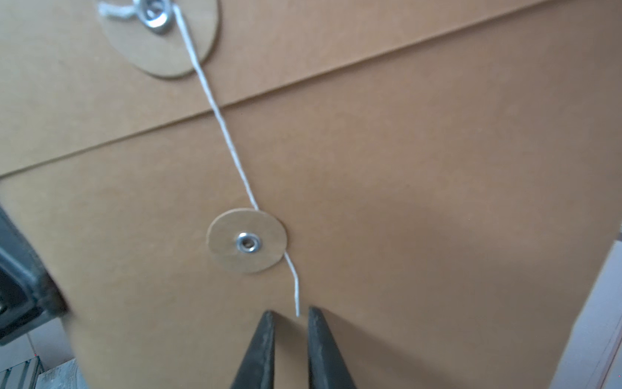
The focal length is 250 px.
Ranking the small disc near [247, 241] and the surface at [390, 372] by distance from the camera, which comes out farther? the surface at [390, 372]
Ranking the large disc near [156, 16] and the surface at [566, 293] by distance from the camera, which comes out farther? the surface at [566, 293]
Ranking the surface at [75, 10] and the surface at [424, 230] by distance from the camera, which comes out farther? the surface at [424, 230]
Ranking the surface at [445, 209] and the surface at [409, 5] by distance from the camera, which comes out farther? the surface at [445, 209]
I want to know how far the large disc near [156, 16] is from the small disc near [247, 241]. [centimetres] 6.3 cm
What depth does the camera see the surface at [385, 178] at in centimetres? 8.1 cm
I'm wondering how far the surface at [390, 372] is from the surface at [385, 178]. [centimetres] 8.3 cm
